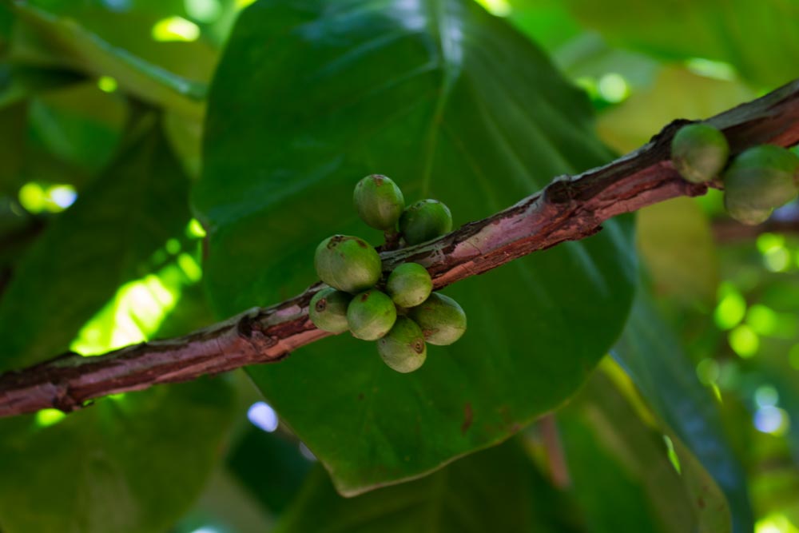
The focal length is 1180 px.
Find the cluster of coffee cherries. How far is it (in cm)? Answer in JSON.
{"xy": [403, 288], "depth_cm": 26.5}
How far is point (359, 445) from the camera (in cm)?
32.2
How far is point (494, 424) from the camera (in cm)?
33.1
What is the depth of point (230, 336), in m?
0.28
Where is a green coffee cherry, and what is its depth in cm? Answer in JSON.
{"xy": [347, 264], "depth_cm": 26.6}
